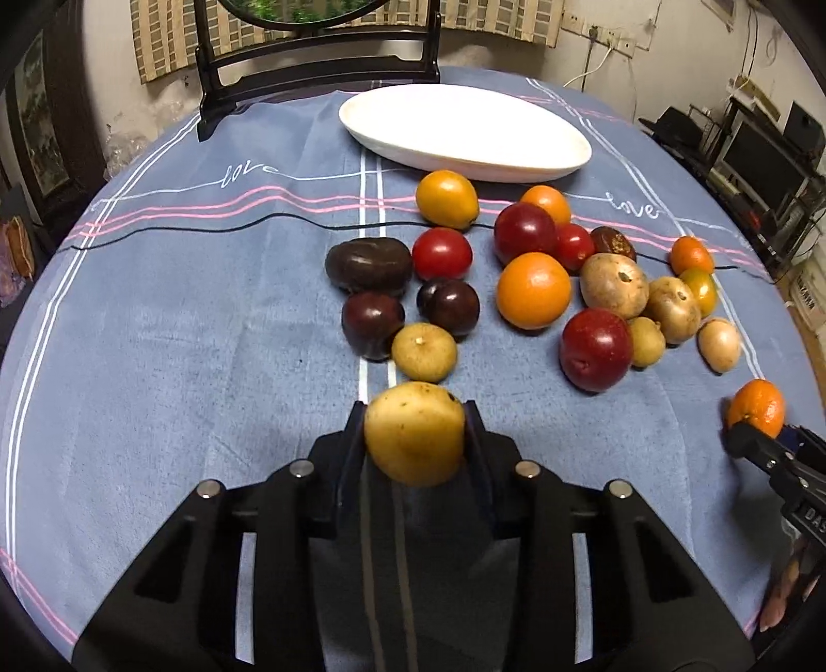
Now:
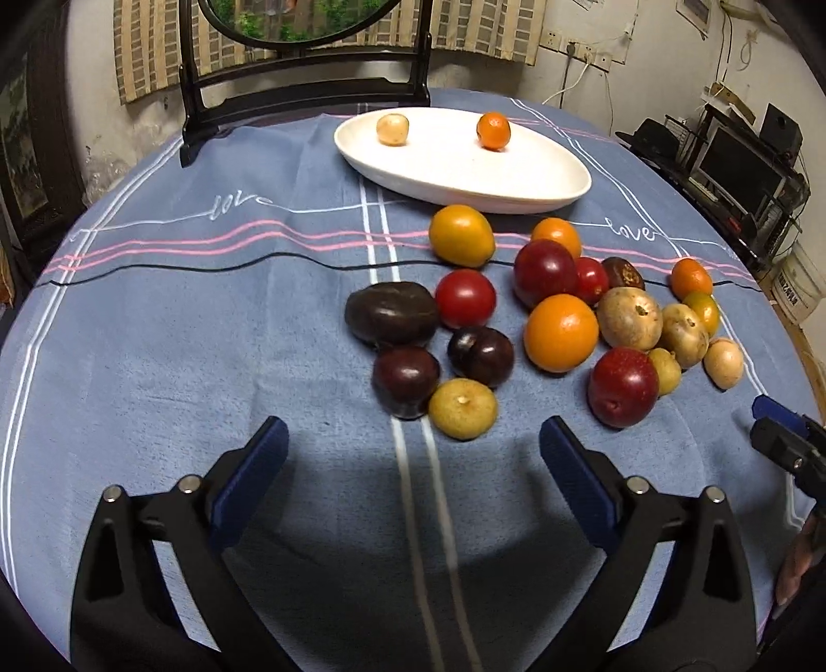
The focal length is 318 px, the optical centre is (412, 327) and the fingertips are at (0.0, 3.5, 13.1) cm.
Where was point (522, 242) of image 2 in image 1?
[507, 206]
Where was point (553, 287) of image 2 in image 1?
[529, 247]
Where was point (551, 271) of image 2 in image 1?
[528, 231]
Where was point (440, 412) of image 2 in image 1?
[398, 351]
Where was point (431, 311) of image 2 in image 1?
[400, 261]
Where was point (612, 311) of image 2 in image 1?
[593, 275]
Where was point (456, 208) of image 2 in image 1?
[442, 172]
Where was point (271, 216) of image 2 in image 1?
[274, 182]
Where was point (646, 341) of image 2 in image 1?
[627, 308]
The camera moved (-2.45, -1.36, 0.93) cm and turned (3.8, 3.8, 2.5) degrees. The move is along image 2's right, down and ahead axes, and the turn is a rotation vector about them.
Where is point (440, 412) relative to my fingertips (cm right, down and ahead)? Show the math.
Same point in image 1: (398, 351)
Lens distortion: small
With the camera's turn undone = (398, 351) rotated by (-3.8, -3.8, -2.5) degrees = (378, 374)
Parallax in x = 378 - 440 = -62 px
Pixels from centre = 378 - 412 = -34 px
Depth = (focal length × move right - pixels from centre × move ahead) / parallax = (318 × (-2.45) - (-34) × 0.93) / (-62) = (-779.1 - (-31.62)) / (-62) = -747.48 / (-62) = 12.1 cm
Right of the camera = (x - centre x) × depth / focal length = (440 - 412) × 12.1 / 318 = 1.1 cm
Down from the camera = (y - centre y) × depth / focal length = (412 - 327) × 12.1 / 318 = 3.2 cm
From the fingertips = (right, down, depth) - fingertips = (1.1, 3.2, 12.1) - (0.0, 3.5, 13.1) = (1.1, -0.3, -1.0) cm
Between the fingers? yes
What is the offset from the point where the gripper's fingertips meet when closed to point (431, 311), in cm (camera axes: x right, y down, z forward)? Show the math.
Same point in image 1: (400, 261)
Lens distortion: small
With the camera's turn undone = (400, 261) rotated by (-3.8, -3.8, -2.5) degrees = (377, 283)
Parallax in x = 377 - 431 = -54 px
Pixels from centre = 377 - 412 = -35 px
Depth = (focal length × move right - pixels from centre × move ahead) / parallax = (318 × (-2.45) - (-35) × 0.93) / (-54) = (-779.1 - (-32.55)) / (-54) = -746.55 / (-54) = 13.8 cm
Right of the camera = (x - centre x) × depth / focal length = (431 - 412) × 13.8 / 318 = 0.8 cm
Down from the camera = (y - centre y) × depth / focal length = (311 - 327) × 13.8 / 318 = -0.7 cm
From the fingertips = (right, down, depth) - fingertips = (0.8, -0.7, 13.8) - (0.0, 3.5, 13.1) = (0.8, -4.2, 0.7) cm
Between the fingers? no
